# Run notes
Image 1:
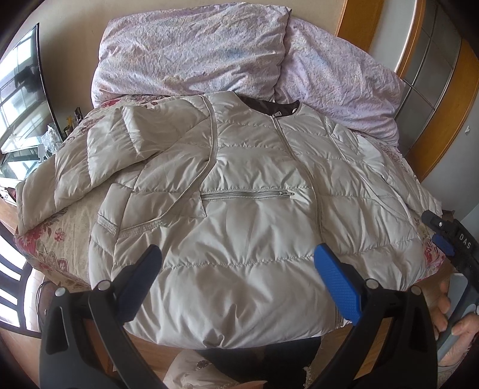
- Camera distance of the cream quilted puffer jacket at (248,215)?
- 22.2 centimetres
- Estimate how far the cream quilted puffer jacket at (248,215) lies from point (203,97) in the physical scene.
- 35.4 centimetres
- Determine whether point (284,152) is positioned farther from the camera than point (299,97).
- nope
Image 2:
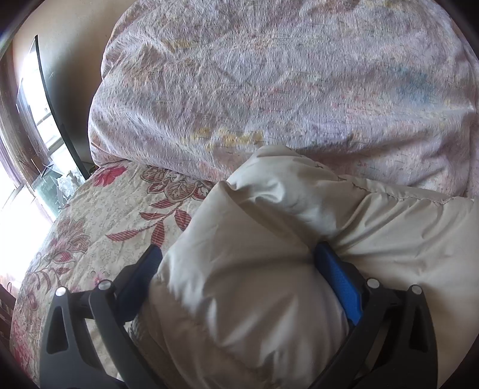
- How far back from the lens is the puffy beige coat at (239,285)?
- 8.0 centimetres
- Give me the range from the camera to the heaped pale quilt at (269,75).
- 14.1 centimetres
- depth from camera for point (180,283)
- 8.0 centimetres
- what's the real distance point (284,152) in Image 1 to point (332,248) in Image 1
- 18.7 centimetres
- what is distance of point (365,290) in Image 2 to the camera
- 6.1 centimetres
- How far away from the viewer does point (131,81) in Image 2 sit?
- 18.0 centimetres
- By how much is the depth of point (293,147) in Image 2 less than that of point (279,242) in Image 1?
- 5.9 centimetres
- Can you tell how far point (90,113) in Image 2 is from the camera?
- 22.6 centimetres
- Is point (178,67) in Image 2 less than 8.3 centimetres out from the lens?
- nope
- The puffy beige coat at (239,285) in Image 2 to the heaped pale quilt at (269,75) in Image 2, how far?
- 16.7 centimetres
